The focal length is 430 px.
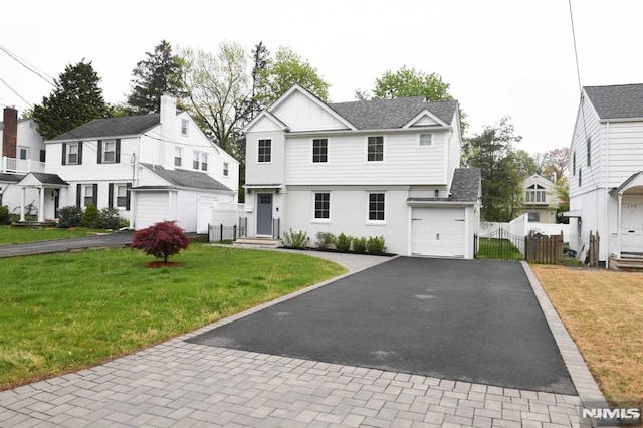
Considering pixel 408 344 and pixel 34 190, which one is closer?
pixel 408 344

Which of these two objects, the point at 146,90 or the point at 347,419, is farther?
the point at 146,90

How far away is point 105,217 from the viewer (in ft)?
90.1

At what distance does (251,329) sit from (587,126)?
1882cm

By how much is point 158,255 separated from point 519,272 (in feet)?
38.8

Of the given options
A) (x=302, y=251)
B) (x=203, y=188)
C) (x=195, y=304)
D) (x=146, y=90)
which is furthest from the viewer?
(x=146, y=90)

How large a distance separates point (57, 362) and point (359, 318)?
453cm

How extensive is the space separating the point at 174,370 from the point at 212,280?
577 cm

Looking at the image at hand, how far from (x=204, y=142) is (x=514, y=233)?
926 inches

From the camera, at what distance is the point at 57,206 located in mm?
30531

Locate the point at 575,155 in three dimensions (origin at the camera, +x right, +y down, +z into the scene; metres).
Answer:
(13.61, -3.15, 23.05)

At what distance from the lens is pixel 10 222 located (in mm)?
30375

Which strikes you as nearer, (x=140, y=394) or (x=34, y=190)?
(x=140, y=394)

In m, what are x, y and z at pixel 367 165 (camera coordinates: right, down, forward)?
(2.21, -2.35, 20.73)

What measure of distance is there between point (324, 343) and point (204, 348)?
65.2 inches

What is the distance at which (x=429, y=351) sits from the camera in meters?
5.80

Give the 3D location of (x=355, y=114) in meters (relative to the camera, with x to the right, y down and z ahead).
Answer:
(1.77, -5.24, 22.53)

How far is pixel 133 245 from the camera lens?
43.1ft

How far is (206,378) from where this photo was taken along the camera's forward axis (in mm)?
4746

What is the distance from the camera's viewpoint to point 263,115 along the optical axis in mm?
22234

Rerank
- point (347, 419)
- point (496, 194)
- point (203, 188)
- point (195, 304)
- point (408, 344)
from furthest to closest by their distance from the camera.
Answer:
1. point (496, 194)
2. point (203, 188)
3. point (195, 304)
4. point (408, 344)
5. point (347, 419)

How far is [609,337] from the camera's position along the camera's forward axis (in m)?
6.42

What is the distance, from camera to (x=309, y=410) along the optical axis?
396cm
